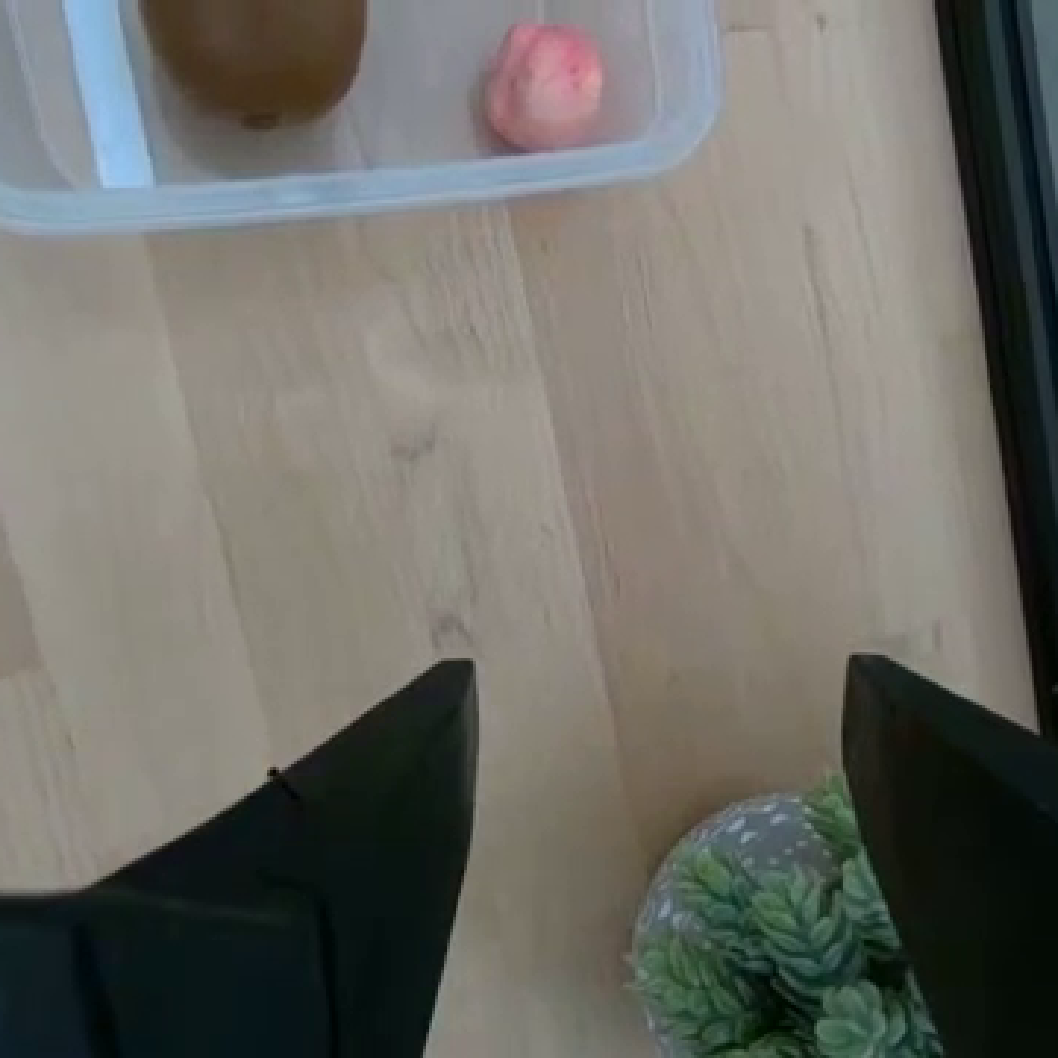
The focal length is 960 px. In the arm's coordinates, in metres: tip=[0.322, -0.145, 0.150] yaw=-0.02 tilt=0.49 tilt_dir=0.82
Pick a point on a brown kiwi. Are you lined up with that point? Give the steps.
Brown kiwi: pixel (257, 57)
Going straight down, the gripper lands at: (413, 601)
Error right in the picture ~ -0.042 m
Error up in the picture ~ 0.118 m
Picture right, in the arm's axes = (cos(yaw), sin(yaw)) = (cos(-0.02), sin(-0.02)) = (1.000, -0.020)
Picture up, in the arm's axes = (-sin(yaw), cos(yaw)) = (0.020, 1.000)
Move = error right * picture right + error up * picture up = -0.042 * (1.000, -0.020) + 0.118 * (0.020, 1.000) = (-0.040, 0.119) m
New position = tip + move = (0.322, -0.145) + (-0.040, 0.119) = (0.282, -0.026) m
Distance to move = sqrt((-0.040)**2 + 0.119**2) = 0.126 m
Lined up (within 0.02 m)? 0.126 >= 0.02, so no
